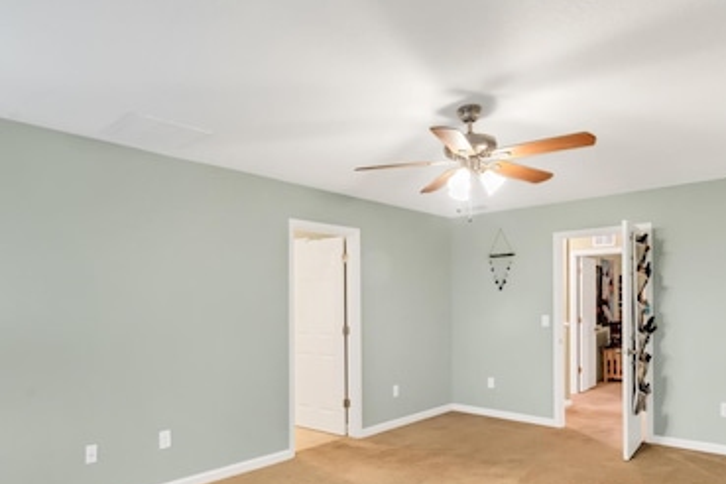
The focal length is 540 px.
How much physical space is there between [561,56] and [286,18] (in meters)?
1.24

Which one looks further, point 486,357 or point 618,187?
point 486,357

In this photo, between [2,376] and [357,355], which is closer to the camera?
[2,376]

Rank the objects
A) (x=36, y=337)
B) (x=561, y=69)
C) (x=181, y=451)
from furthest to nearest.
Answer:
(x=181, y=451), (x=36, y=337), (x=561, y=69)

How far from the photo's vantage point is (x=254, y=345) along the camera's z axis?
4.40 meters

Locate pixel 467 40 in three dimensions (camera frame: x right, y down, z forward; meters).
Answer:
(0.43, -0.83, 2.39)

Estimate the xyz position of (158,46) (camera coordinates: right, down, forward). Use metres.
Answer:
(-0.89, -0.83, 2.42)

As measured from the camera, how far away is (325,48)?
243 centimetres

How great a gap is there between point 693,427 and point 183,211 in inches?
191

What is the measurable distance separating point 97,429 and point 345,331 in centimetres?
257

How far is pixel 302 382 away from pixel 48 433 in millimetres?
2900

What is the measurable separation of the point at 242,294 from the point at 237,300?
0.07 meters

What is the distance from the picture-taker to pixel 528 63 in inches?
103

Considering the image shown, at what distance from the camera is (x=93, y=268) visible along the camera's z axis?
350 cm

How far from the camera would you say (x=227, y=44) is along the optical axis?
240 cm

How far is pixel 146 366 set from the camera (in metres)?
3.69

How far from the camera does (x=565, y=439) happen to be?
17.0 feet

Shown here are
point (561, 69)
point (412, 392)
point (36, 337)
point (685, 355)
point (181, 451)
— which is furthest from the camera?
point (412, 392)

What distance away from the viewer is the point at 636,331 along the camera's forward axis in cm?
505

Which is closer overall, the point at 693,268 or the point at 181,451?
the point at 181,451

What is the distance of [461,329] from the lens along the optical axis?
6557mm

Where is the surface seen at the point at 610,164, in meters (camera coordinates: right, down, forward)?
(1.94, -0.58, 4.39)

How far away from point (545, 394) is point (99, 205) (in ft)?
15.7
